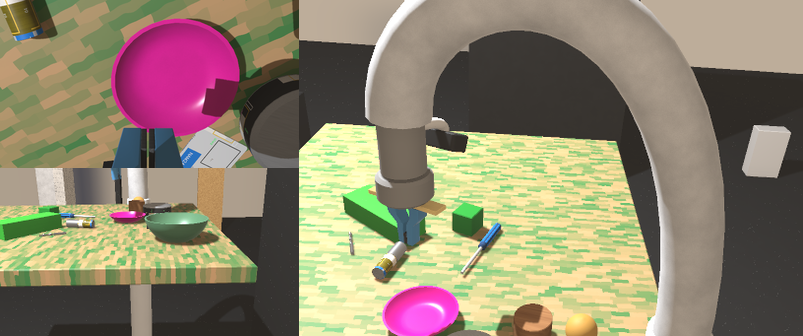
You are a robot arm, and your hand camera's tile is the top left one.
To reach the can, the hand has to go right.
Moving straight along its axis, the tool tip reaches the level of the can after 85 millimetres.
